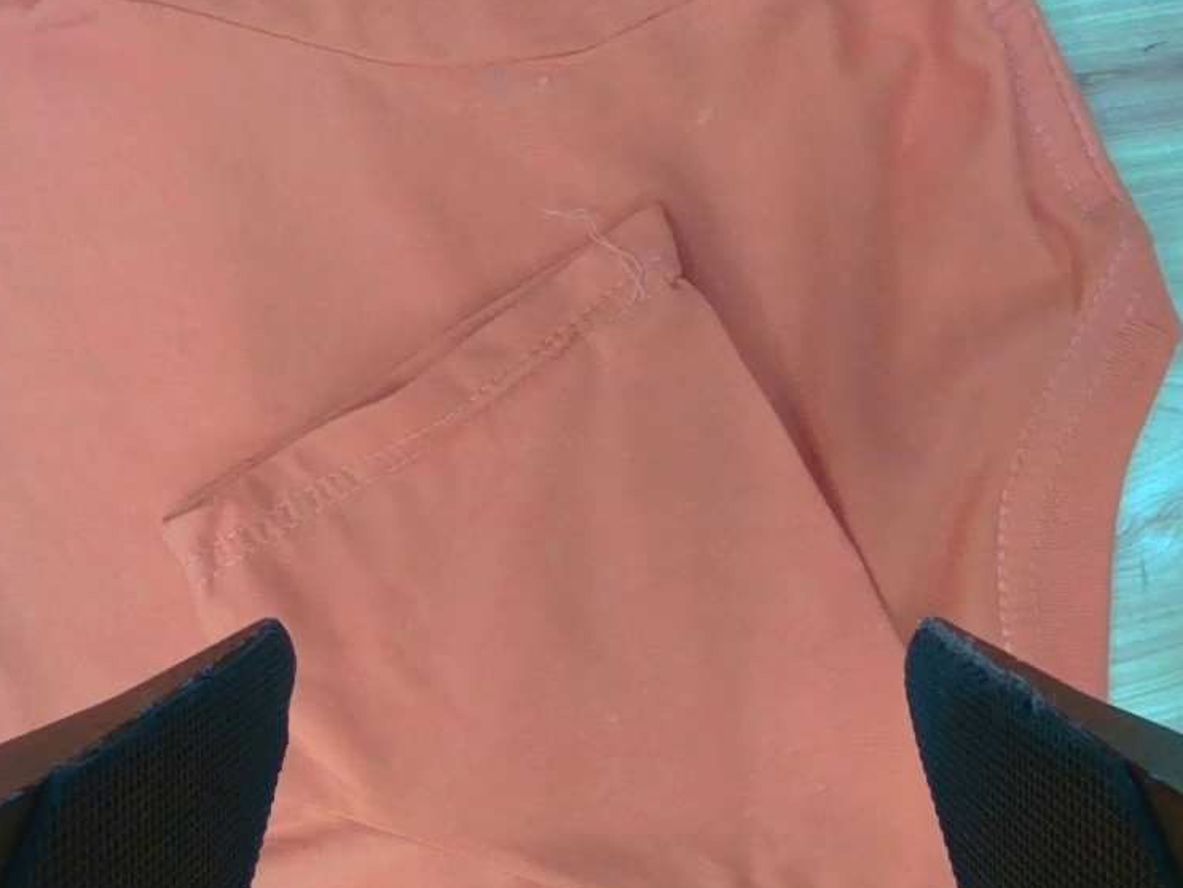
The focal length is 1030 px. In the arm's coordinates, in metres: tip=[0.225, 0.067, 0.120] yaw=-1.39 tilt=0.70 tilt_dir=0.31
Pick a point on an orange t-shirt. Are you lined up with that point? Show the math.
Orange t-shirt: at (518, 310)
Going straight down, the gripper lands at: (659, 498)
Offset right in the image ≈ -0.033 m
Offset up in the image ≈ 0.047 m
Image right, in the arm's axes = (cos(yaw), sin(yaw)) = (cos(-1.39), sin(-1.39)) = (0.180, -0.984)
Image up, in the arm's axes = (-sin(yaw), cos(yaw)) = (0.984, 0.180)
Move = offset right × image right + offset up × image up = -0.033 × (0.180, -0.984) + 0.047 × (0.984, 0.180) = (0.040, 0.041) m
Target = tip + move = (0.225, 0.067) + (0.040, 0.041) = (0.265, 0.108) m
Length of the move = √(0.040² + 0.041²) = 0.057 m
Lined up (within 0.02 m)? 0.057 ≥ 0.02, so no
